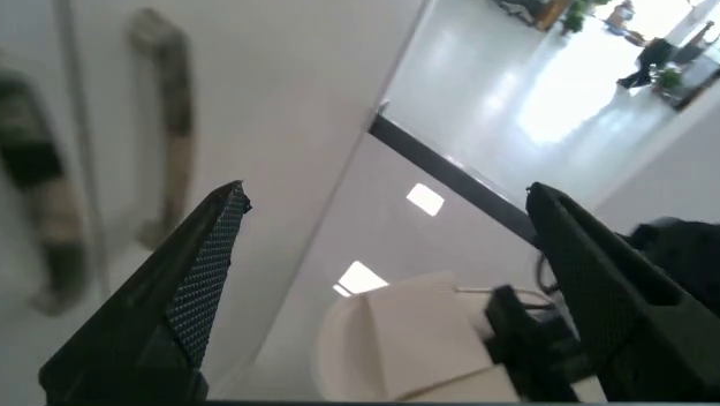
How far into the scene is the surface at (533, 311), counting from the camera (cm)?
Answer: 30.0
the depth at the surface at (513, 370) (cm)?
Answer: 28.1
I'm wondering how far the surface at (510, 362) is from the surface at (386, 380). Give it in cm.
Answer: 9.9
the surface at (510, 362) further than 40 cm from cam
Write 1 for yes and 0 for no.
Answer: 0
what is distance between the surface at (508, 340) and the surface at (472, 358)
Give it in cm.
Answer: 3.9
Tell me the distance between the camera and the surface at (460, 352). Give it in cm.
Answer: 27.2
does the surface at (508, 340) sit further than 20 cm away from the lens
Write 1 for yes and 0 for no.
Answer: 1
